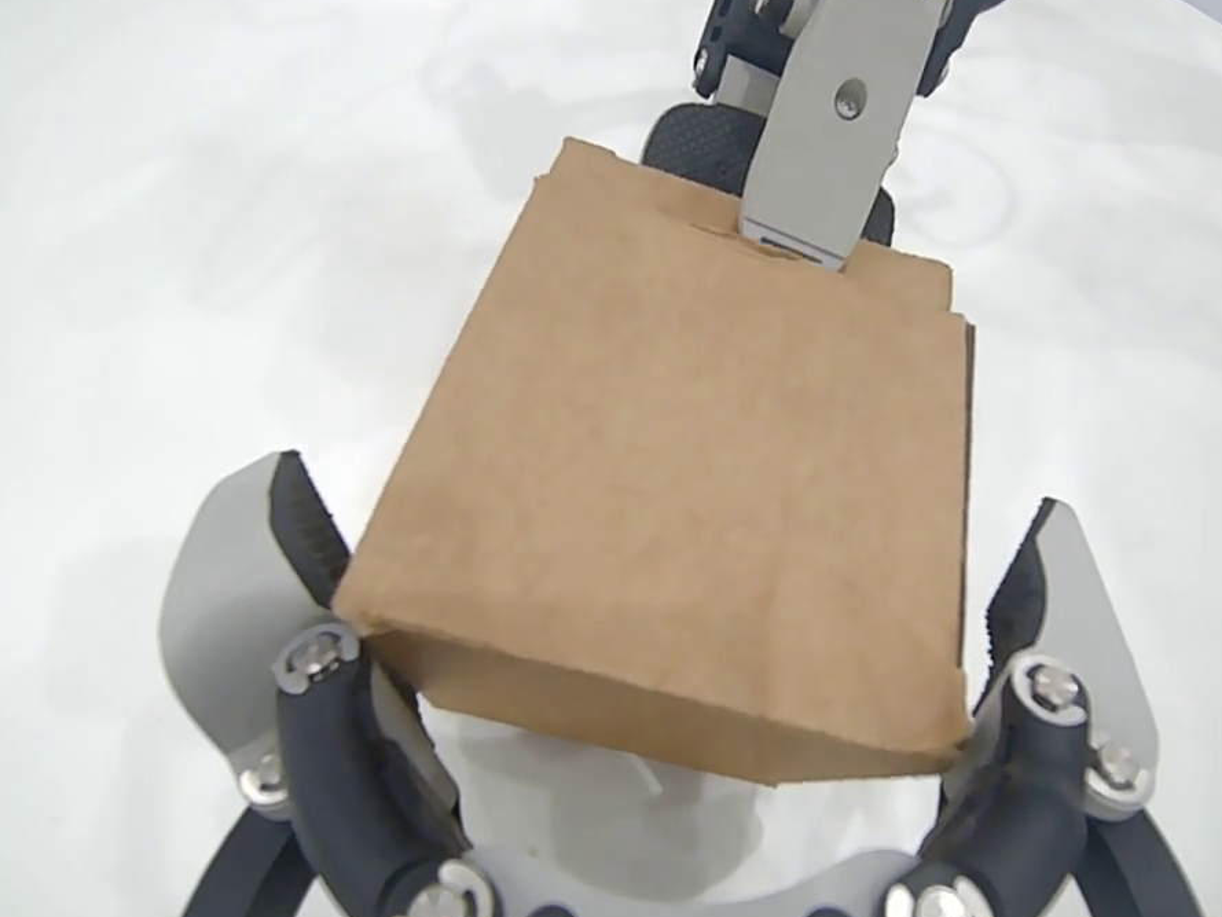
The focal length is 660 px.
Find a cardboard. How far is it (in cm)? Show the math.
Location: (672, 507)
Edge pixels: (430, 397), (962, 577)
Apparent size = √((962 - 430)² + (577 - 397)²) = 562 px
Physical size ≈ 8.1 cm
Distance from the camera = focal length · physical size / apparent size = 660 · 8.1 / 562 = 9.5 cm
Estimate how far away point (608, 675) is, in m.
0.077
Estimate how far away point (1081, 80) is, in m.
0.328
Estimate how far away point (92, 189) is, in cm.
17.9
